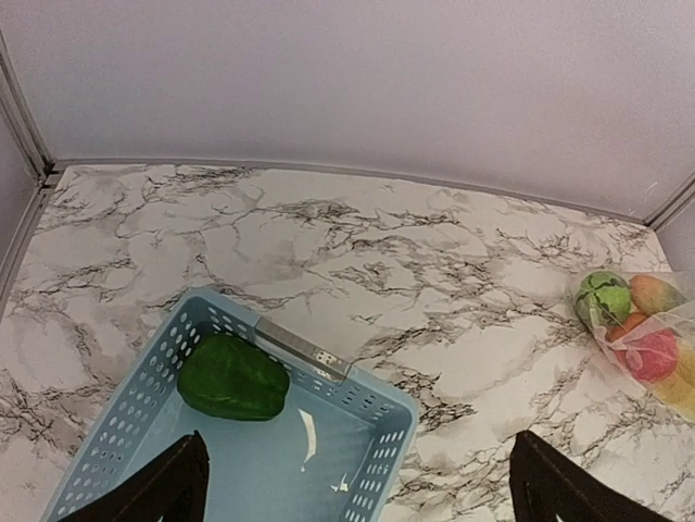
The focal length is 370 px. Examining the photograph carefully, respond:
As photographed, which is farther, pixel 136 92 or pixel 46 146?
pixel 46 146

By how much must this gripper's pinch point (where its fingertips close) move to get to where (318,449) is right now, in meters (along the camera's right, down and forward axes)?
(-0.033, 0.111, 0.212)

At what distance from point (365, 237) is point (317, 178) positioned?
11.0 cm

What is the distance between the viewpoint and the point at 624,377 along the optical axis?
0.410m

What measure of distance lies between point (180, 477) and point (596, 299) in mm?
477

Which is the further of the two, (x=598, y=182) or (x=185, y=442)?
(x=598, y=182)

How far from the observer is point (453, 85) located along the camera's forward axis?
0.410 meters

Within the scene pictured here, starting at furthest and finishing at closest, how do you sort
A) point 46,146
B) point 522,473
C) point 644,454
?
1. point 46,146
2. point 644,454
3. point 522,473

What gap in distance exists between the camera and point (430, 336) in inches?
15.42

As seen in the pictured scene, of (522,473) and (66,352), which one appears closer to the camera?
(522,473)

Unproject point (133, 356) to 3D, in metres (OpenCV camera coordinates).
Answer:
(-0.221, 0.088, 0.314)

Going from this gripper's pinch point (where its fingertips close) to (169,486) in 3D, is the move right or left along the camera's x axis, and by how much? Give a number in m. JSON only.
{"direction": "left", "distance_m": 0.046}

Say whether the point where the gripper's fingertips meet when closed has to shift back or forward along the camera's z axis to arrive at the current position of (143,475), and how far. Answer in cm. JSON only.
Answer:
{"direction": "back", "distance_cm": 2.6}

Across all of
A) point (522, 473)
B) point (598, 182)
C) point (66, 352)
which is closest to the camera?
point (522, 473)

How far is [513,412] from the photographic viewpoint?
35.9 centimetres

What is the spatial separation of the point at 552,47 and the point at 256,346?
472 mm

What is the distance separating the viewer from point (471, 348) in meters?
0.392

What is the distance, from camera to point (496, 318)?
1.380 feet

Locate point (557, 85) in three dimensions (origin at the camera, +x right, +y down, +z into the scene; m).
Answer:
(0.272, -0.244, 0.398)

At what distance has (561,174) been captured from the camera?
54.2 cm

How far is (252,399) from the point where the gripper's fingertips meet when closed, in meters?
0.200

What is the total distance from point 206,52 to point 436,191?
0.359 metres

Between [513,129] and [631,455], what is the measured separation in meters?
0.485

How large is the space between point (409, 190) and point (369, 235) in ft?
0.348

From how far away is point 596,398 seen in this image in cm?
38.6

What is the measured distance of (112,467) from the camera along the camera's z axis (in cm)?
23.1

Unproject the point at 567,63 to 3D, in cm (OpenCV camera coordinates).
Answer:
(27.5, -26.3, 36.7)
